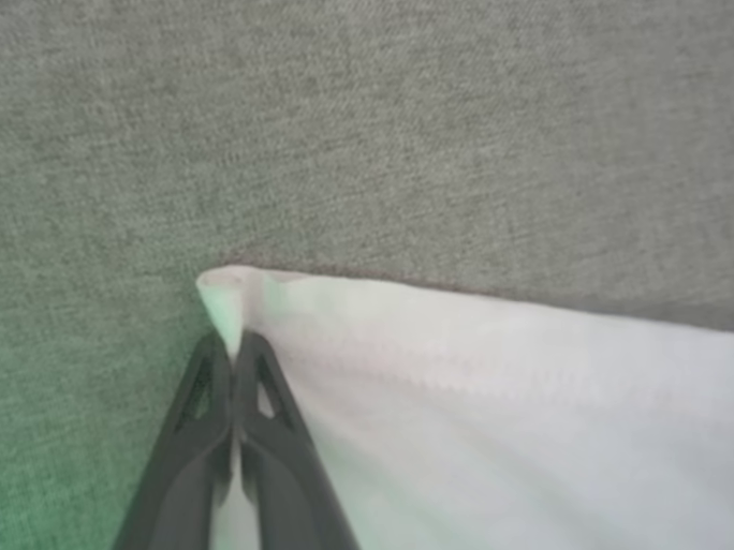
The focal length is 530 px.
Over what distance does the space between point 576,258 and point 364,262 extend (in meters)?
0.04

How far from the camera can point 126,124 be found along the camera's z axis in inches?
2.92

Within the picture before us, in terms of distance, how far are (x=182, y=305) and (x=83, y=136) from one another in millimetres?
30

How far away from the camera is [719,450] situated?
12.2 centimetres

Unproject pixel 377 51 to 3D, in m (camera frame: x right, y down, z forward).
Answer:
(0.002, -0.037, 0.090)

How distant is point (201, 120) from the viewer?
0.08 meters

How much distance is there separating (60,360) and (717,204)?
125 mm

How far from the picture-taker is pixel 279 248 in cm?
8.3

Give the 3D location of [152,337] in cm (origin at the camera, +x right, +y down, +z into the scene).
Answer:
(-3.2, 0.9, 7.6)

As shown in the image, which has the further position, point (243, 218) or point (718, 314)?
point (718, 314)

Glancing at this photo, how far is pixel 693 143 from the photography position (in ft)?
0.38

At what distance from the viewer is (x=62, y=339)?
7.0 cm

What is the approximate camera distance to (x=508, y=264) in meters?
0.10

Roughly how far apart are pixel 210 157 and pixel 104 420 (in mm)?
44

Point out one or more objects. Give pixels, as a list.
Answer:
- white sleeve (525, 445)

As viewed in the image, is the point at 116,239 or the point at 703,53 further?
the point at 703,53

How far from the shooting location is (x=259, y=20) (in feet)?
0.27
